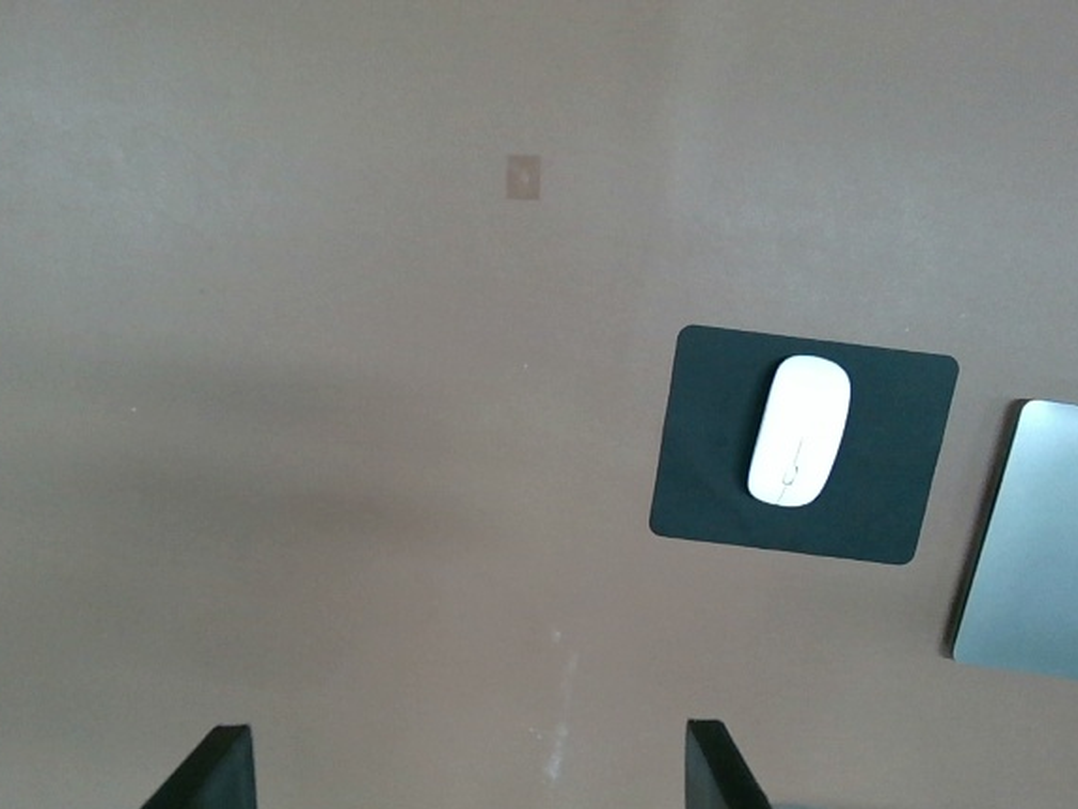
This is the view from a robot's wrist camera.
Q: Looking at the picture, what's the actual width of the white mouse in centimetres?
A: 5.8 cm
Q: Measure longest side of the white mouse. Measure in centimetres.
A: 11.0 cm
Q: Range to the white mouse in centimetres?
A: 53.0 cm
